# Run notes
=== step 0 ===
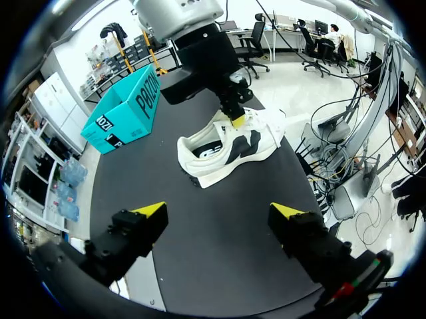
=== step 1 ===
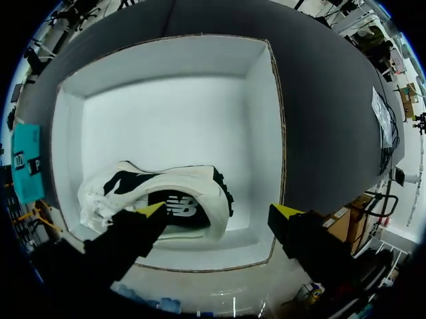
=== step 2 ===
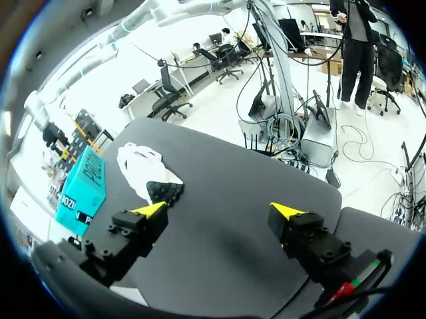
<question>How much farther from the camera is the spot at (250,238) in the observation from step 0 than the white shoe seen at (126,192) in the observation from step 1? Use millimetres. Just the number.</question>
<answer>103</answer>
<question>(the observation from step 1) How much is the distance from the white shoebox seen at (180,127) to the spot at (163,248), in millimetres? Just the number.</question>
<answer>194</answer>
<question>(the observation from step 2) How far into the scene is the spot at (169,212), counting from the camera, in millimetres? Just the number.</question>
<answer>266</answer>
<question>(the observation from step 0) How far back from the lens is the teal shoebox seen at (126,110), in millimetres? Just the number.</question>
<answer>356</answer>
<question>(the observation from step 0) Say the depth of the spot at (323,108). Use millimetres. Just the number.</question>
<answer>1360</answer>
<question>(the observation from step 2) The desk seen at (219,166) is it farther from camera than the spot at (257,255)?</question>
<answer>Yes</answer>
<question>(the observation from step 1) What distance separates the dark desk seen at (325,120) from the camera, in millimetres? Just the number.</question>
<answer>247</answer>
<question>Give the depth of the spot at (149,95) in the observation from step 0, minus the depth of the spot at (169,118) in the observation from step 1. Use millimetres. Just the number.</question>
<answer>283</answer>
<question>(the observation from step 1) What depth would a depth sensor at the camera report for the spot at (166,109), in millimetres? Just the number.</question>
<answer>219</answer>
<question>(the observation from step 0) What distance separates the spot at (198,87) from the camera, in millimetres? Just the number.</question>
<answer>163</answer>
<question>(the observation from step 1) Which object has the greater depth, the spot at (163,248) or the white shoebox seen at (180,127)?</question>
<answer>white shoebox seen at (180,127)</answer>
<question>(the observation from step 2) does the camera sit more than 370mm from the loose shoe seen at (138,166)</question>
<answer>No</answer>
